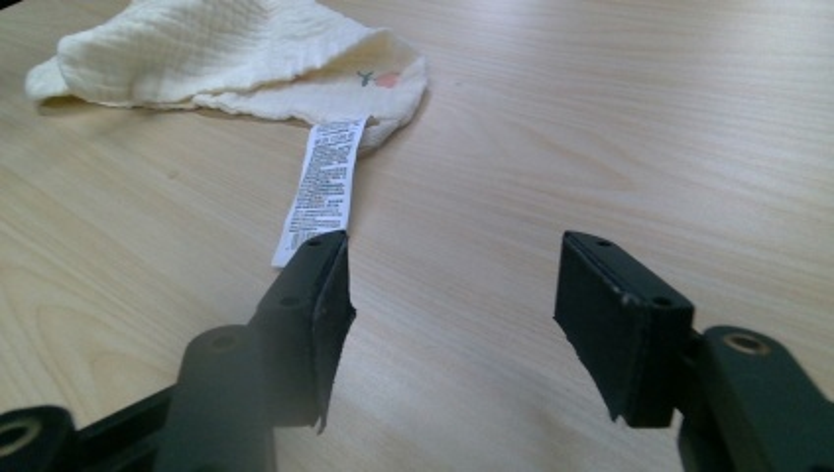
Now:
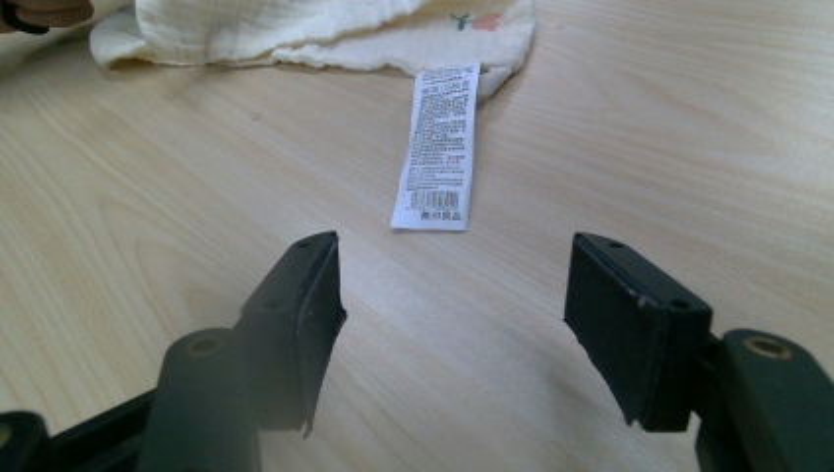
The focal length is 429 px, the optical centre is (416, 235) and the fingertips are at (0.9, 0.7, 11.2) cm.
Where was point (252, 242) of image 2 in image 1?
[164, 299]
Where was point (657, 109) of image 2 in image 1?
[536, 154]
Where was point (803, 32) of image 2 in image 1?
[665, 89]
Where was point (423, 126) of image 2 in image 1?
[311, 173]
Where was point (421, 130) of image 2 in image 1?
[309, 177]
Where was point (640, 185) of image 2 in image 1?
[521, 222]
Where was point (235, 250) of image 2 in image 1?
[145, 308]
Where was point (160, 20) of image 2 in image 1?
[82, 64]
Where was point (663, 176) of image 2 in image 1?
[542, 212]
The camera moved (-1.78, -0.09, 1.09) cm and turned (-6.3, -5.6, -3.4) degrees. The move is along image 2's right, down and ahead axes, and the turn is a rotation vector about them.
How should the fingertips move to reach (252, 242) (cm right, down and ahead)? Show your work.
Match in image 1: (164, 299)
Lens distortion: small
With the camera's turn undone = (164, 299) rotated by (6.3, 5.6, 3.4) degrees = (218, 236)
Shift in x = 218 − 252 = -34 px
Pixels from centre = 218 − 416 = -198 px
Depth = (focal length × move right − pixels from centre × move ahead) ÷ shift = (429 × (-1.78) − (-198) × 1.09) ÷ (-34) = (-763.62 − (-215.82)) ÷ (-34) = -547.8 ÷ (-34) = 16.1 cm
Right of the camera = (x − centre x) × depth ÷ focal length = (252 − 416) × 16.1 ÷ 429 = -6.2 cm
Down from the camera = (y − centre y) × depth ÷ focal length = (242 − 235) × 16.1 ÷ 429 = 0.3 cm
From the fingertips = (right, down, depth) − fingertips = (-6.2, 0.3, 16.1) − (0.9, 0.7, 11.2) = (-7.1, -0.4, 4.9) cm
Is that point where the fingertips would close? no
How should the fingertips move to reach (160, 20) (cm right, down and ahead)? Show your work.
Match in image 1: (82, 64)
Lens distortion: too large to triangulate
Depth ≈ 25.4 cm
Right of the camera ≈ -15.3 cm
Down from the camera ≈ -12.9 cm
From the fingertips = (right, down, depth) − fingertips = (-15.3, -12.9, 25.4) − (0.9, 0.7, 11.2) = (-16.2, -13.6, 14.2) cm
Is that point where the fingertips would close? no
